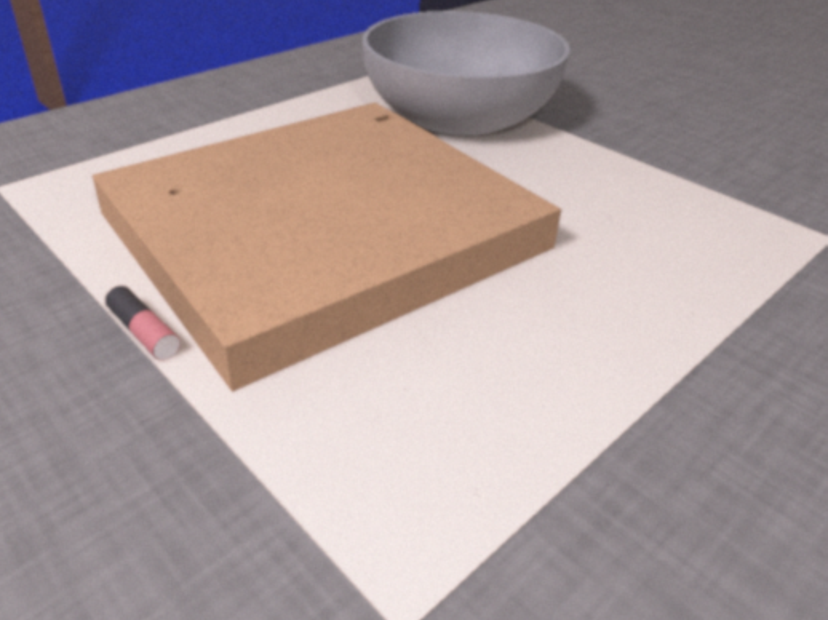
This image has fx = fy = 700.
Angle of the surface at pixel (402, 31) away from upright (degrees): 6 degrees
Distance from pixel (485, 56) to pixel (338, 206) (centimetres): 28.4 cm
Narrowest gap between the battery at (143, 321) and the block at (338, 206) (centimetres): 0.8 cm
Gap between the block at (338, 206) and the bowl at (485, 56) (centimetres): 1.0 cm
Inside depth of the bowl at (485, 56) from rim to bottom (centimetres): 5.5 cm
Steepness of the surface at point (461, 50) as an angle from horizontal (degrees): 62 degrees
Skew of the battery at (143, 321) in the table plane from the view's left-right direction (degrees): 45 degrees
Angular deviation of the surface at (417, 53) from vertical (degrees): 29 degrees
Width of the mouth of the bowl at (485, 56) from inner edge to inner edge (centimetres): 15.0 cm
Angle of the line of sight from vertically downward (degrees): 51 degrees
